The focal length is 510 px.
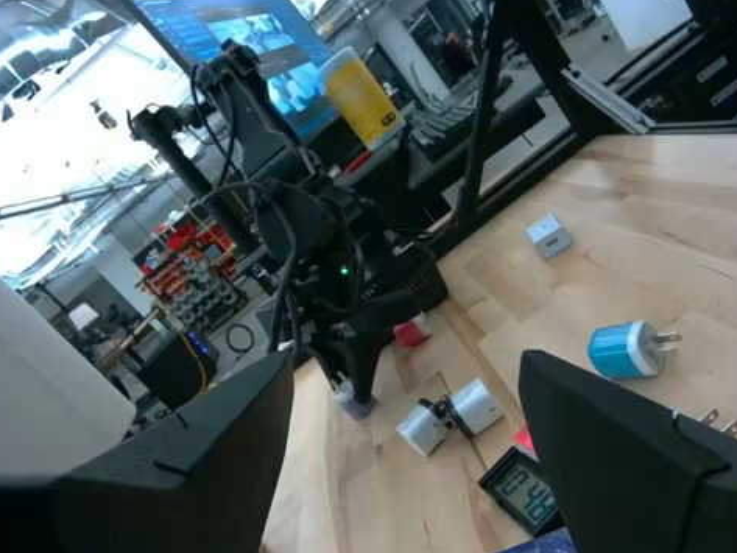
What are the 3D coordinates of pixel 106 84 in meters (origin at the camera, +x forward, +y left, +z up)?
(3.722, 1.953, 1.429)

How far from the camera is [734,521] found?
0.053m

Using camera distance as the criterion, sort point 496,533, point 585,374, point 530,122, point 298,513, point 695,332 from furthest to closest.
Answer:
1. point 530,122
2. point 298,513
3. point 695,332
4. point 496,533
5. point 585,374

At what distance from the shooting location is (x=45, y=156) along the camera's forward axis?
3687 mm

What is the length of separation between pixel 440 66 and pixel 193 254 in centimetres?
252.3

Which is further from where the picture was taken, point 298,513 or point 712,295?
point 298,513

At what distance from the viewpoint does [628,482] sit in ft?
0.230

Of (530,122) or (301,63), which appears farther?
(301,63)

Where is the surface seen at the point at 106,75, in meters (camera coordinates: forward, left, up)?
(3.711, 1.948, 1.495)

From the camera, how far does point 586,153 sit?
2.294ft

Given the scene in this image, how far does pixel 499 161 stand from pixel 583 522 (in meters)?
0.914

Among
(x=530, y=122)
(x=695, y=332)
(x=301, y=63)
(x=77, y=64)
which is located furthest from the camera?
(x=77, y=64)

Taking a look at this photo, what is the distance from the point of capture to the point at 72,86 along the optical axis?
3.666 m

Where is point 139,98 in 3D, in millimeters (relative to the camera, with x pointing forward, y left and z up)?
(3797, 1740, 1348)

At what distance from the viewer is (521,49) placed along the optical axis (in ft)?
2.291

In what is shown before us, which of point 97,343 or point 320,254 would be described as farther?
point 97,343

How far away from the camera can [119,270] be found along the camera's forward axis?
3964 mm

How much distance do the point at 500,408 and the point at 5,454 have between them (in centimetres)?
32.9

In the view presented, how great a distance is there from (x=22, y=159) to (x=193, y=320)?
5.617 ft

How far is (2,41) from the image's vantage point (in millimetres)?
3300

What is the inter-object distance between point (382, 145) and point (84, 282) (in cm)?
360.4

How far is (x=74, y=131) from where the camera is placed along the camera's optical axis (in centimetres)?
371.6

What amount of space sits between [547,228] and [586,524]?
0.489 metres
